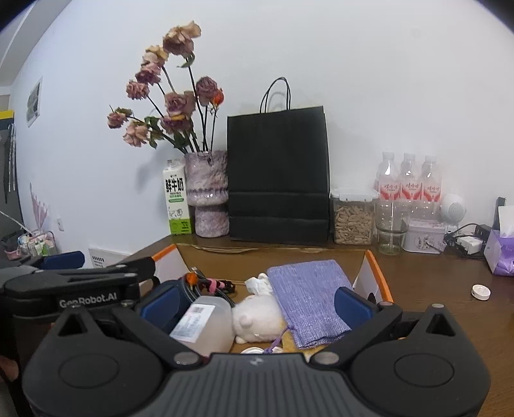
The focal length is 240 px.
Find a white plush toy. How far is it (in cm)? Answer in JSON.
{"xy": [257, 316], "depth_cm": 25.1}
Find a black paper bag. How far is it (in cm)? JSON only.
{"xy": [279, 181], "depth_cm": 56.4}
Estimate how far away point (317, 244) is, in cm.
56.6
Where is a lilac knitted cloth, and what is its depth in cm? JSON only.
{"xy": [304, 288], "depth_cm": 25.8}
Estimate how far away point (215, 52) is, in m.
0.60
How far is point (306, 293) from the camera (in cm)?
25.0
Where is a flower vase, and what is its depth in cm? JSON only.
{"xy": [206, 168], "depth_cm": 60.7}
